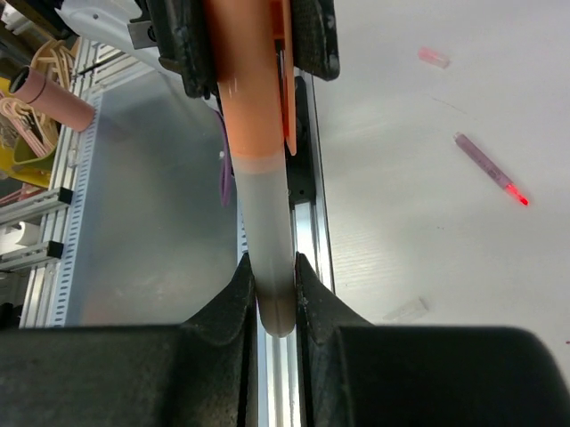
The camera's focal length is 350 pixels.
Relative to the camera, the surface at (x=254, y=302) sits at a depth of 9.5 centimeters.
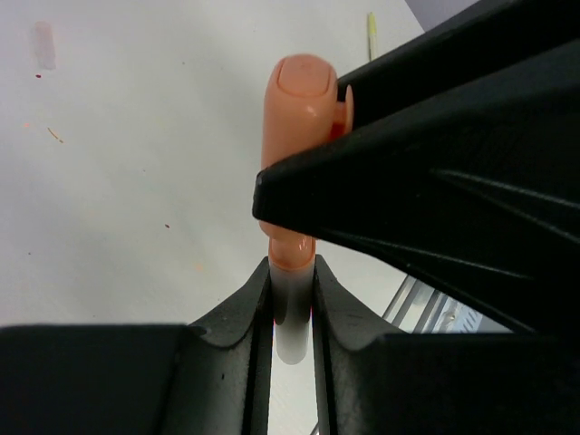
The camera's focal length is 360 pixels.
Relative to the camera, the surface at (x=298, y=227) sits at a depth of 7.7 centimeters.
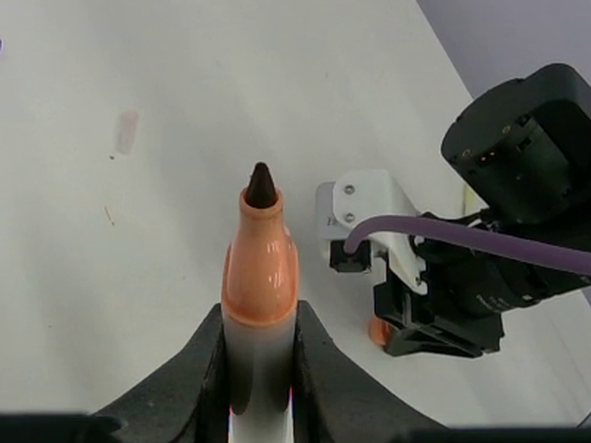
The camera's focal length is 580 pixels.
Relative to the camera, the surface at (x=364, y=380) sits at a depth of 9.4 centimeters.
